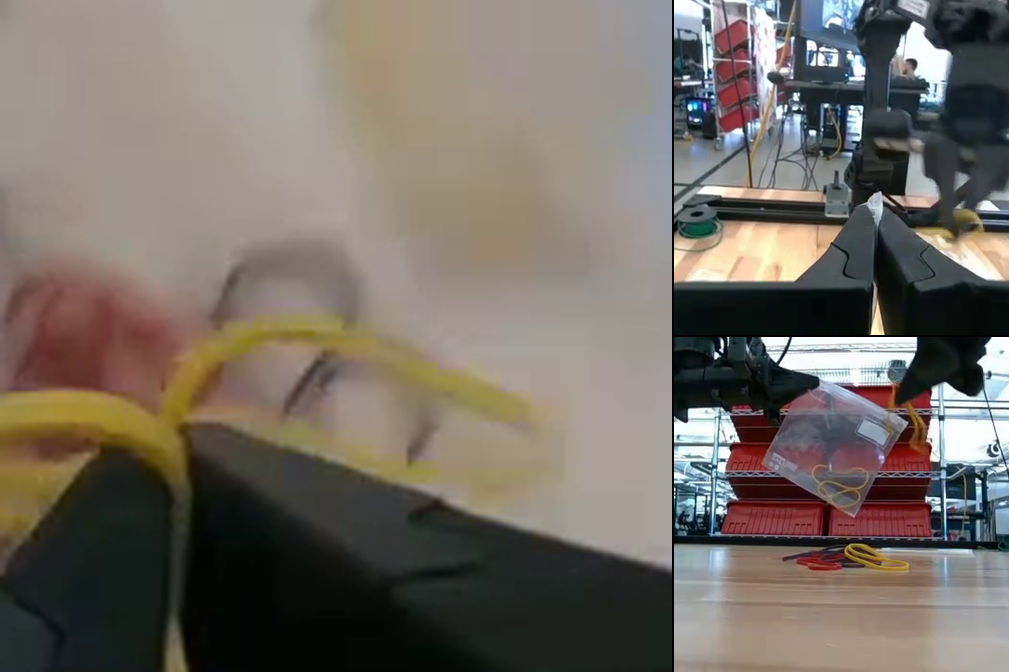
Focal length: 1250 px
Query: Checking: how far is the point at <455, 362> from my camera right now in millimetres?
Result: 328
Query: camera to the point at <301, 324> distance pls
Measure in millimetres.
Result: 323
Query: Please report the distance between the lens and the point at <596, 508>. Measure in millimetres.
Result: 318
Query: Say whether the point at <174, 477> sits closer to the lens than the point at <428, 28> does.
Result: yes
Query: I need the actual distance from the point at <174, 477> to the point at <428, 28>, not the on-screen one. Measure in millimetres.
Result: 295
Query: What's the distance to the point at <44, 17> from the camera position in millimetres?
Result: 351
